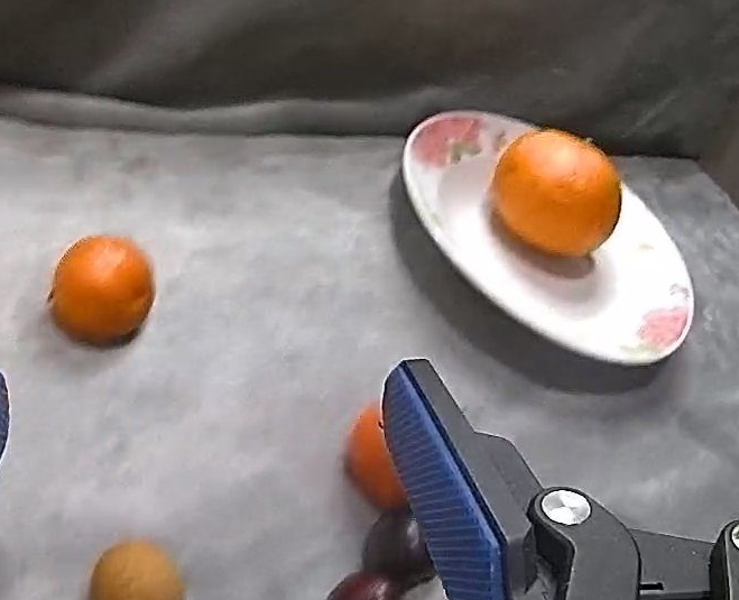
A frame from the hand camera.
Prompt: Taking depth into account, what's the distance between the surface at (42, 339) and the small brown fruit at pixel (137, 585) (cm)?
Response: around 9.9cm

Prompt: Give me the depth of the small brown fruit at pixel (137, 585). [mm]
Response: around 165mm

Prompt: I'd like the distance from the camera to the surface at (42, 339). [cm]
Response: around 22.0cm

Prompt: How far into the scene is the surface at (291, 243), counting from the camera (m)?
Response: around 0.302m

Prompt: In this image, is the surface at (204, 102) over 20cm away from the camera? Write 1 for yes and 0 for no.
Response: 1

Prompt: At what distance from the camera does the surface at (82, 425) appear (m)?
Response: around 0.207m

